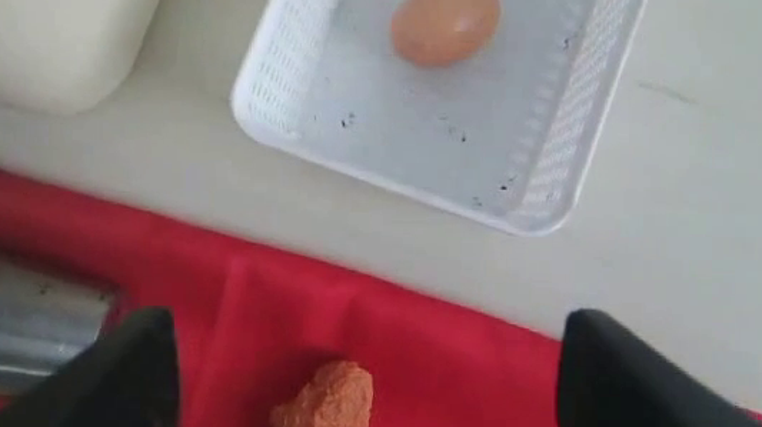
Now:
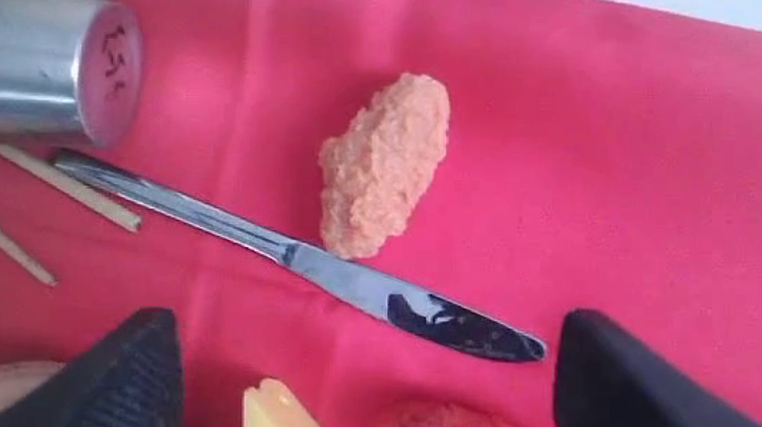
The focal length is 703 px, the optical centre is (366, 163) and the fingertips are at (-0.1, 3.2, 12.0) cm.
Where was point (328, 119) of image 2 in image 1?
[279, 389]
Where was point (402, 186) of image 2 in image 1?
out of view
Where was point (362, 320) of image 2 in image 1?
out of view
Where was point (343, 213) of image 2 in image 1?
out of view
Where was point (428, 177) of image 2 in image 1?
out of view
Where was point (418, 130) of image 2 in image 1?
[349, 412]
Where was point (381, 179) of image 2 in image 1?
out of view
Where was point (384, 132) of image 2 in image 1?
[324, 412]
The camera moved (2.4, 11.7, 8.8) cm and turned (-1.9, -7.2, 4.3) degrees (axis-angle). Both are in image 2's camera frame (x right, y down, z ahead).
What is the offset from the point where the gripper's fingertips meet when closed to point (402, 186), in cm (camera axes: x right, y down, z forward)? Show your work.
Same point in image 1: out of view, so can't triangulate
Estimated depth ≈ 24.6 cm
Right of the camera = (x − centre x) × depth / focal length = (402 − 366) × 24.6 / 703 = 1.3 cm
Down from the camera = (y − centre y) × depth / focal length = (186 − 163) × 24.6 / 703 = 0.8 cm
Offset = (right, down, depth) − fingertips = (1.3, 0.8, 24.6) − (-0.1, 3.2, 12.0) = (1.4, -2.4, 12.6) cm
Between the fingers? no
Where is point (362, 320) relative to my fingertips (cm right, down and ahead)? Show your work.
Same point in image 1: out of view, so can't triangulate
Estimated depth ≈ 26.4 cm
Right of the camera = (x − centre x) × depth / focal length = (362 − 366) × 26.4 / 703 = -0.2 cm
Down from the camera = (y − centre y) × depth / focal length = (320 − 163) × 26.4 / 703 = 5.9 cm
Offset = (right, down, depth) − fingertips = (-0.2, 5.9, 26.4) − (-0.1, 3.2, 12.0) = (-0.1, 2.7, 14.4) cm
Between the fingers? no
